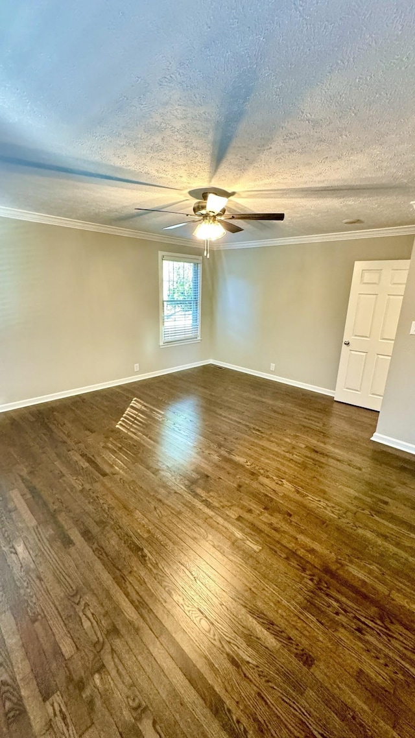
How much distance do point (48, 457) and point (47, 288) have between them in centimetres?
224

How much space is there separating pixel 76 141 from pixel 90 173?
1.71 ft

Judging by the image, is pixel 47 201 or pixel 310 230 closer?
pixel 47 201

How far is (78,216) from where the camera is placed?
3617 mm

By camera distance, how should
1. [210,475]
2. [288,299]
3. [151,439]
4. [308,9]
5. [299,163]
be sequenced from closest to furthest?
[308,9] < [299,163] < [210,475] < [151,439] < [288,299]

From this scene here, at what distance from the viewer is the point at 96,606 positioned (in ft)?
5.00

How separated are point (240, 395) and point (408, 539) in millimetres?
2798

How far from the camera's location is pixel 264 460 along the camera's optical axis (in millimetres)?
2871

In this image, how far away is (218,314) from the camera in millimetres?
6004

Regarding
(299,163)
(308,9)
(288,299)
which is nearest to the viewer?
(308,9)

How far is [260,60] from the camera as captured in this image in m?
1.11

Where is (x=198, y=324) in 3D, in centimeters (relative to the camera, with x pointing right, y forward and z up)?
(-19, 589, 89)

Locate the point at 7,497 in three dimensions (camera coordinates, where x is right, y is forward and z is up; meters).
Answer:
(-1.56, 2.28, -1.00)

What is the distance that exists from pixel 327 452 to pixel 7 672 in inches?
110

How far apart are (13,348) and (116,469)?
7.43 ft

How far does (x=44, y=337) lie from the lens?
3.92m

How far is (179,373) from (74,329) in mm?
2011

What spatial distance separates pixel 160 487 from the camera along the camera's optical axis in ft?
8.02

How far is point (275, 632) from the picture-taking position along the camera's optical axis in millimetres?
1432

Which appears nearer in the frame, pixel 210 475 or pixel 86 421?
pixel 210 475

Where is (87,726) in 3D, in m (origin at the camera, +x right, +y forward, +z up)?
(-0.45, 1.10, -1.34)

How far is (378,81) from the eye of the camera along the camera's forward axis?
119cm

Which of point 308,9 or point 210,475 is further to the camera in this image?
point 210,475
